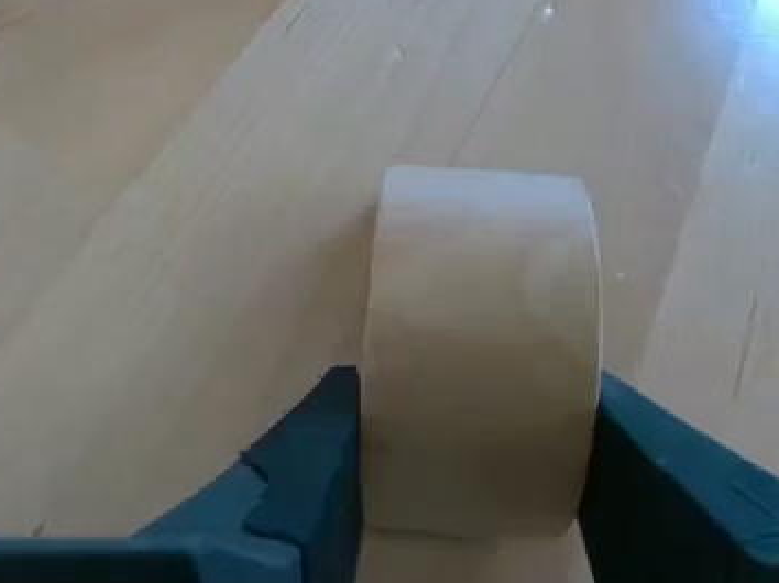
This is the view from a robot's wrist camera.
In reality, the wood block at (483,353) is 30mm wide.
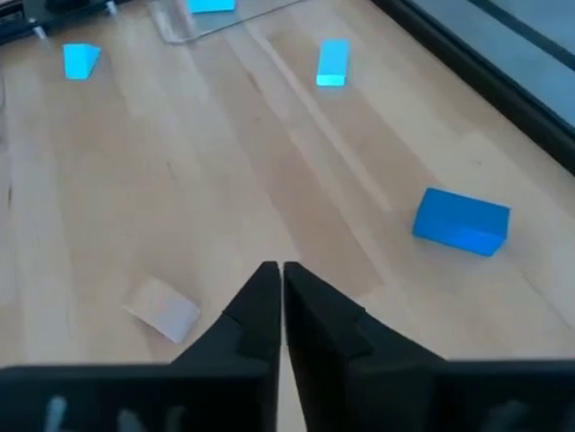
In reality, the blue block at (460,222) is 41mm wide.
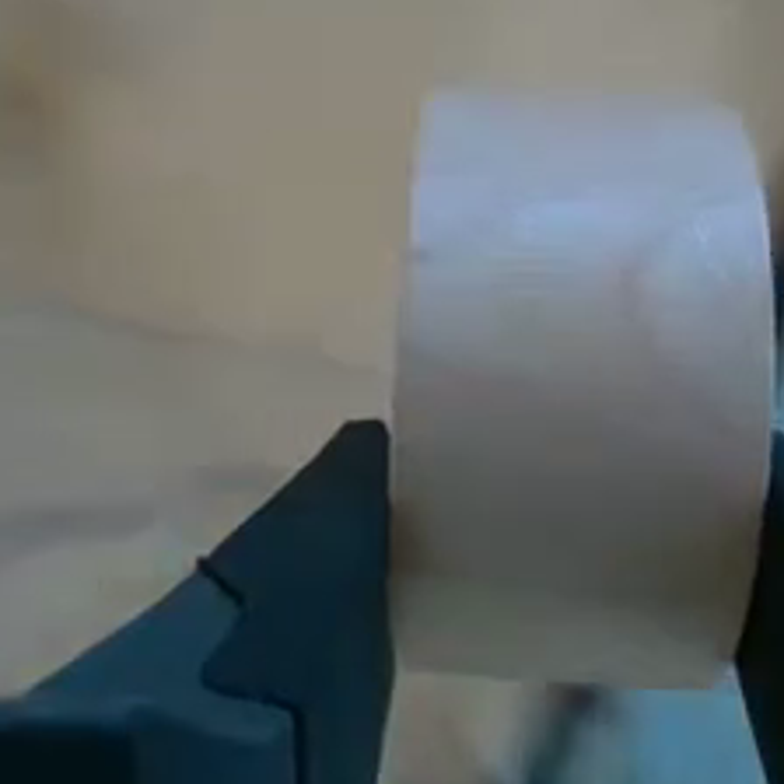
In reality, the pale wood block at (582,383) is 30mm wide.
